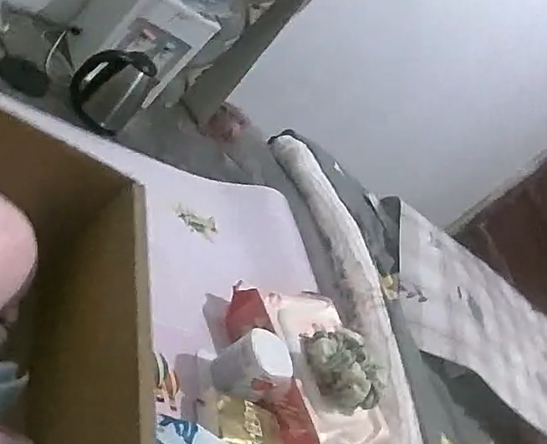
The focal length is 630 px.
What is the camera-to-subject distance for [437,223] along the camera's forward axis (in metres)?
3.114

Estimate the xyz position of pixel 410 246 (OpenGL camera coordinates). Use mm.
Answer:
(206, -32, -925)

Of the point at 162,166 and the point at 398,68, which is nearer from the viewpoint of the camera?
the point at 162,166

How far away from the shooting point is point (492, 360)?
2.842 ft

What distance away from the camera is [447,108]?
2.537 meters

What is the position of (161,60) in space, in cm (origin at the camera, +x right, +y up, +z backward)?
(-30.3, 46.4, -172.5)

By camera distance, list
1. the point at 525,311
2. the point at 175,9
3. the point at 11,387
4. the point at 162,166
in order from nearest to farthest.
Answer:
the point at 11,387 < the point at 162,166 < the point at 525,311 < the point at 175,9

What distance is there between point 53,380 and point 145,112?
1.573 meters

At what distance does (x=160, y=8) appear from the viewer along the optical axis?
5.268 feet

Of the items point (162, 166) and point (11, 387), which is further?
point (162, 166)

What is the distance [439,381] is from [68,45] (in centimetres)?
144.7

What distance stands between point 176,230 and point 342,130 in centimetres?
189.6

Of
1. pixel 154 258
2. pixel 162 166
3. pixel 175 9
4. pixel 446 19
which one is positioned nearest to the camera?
pixel 154 258

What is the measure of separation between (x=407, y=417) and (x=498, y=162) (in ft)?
8.315

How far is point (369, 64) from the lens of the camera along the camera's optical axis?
224.5 cm

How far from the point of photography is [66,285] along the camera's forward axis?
0.392m

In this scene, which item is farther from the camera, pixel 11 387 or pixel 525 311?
pixel 525 311

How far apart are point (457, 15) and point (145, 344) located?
2.200 meters

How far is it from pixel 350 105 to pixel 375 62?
8.18 inches

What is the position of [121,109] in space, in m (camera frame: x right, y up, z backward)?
(-0.385, 0.297, -1.580)

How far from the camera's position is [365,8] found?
2.061 metres

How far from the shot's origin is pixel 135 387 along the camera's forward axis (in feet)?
0.936

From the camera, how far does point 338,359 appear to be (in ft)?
1.725
